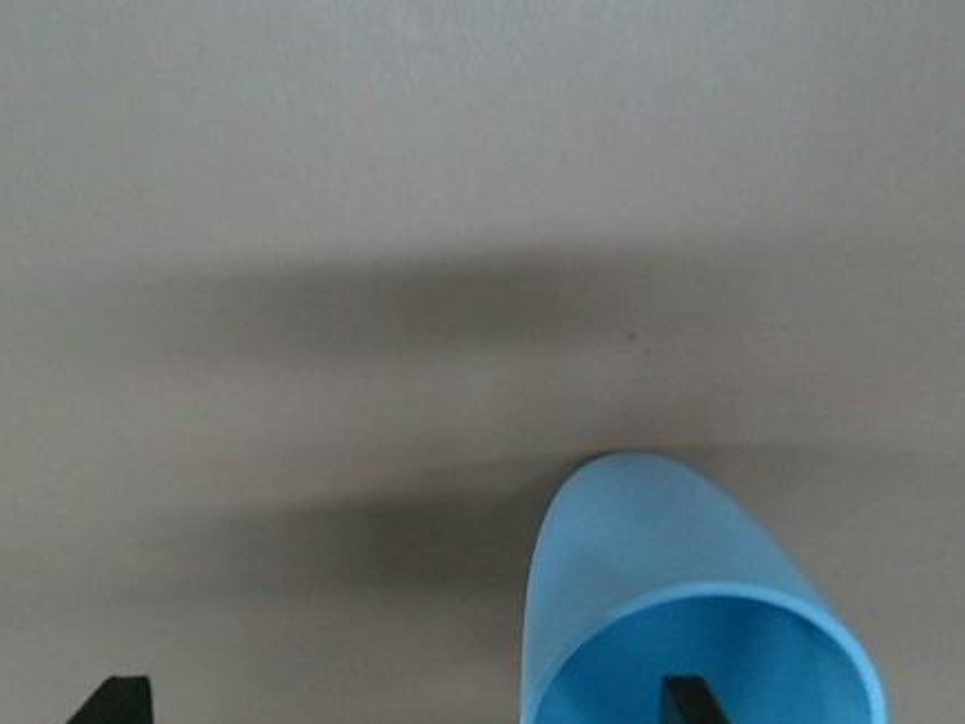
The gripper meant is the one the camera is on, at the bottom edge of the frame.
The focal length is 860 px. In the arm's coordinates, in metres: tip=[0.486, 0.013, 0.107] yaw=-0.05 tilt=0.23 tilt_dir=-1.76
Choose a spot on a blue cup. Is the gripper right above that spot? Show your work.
Blue cup: at (656, 581)
Spot straight below the gripper: (439, 464)
Error right in the image: about 0.052 m
Error up in the image: about 0.011 m, ignoring height (the point only appears below the landing spot because of the viewpoint)
Image right, in the arm's axes = (cos(yaw), sin(yaw)) = (cos(-0.05), sin(-0.05)) = (0.999, -0.050)
Image up, in the arm's axes = (-sin(yaw), cos(yaw)) = (0.050, 0.999)
Move = error right * image right + error up * image up = 0.052 * (0.999, -0.050) + 0.011 * (0.050, 0.999) = (0.052, 0.008) m
Target = tip + move = (0.486, 0.013) + (0.052, 0.008) = (0.538, 0.021) m
Length of the move = sqrt(0.052^2 + 0.008^2) = 0.053 m
Lined up (within 0.02 m)? 0.053 >= 0.02, so no
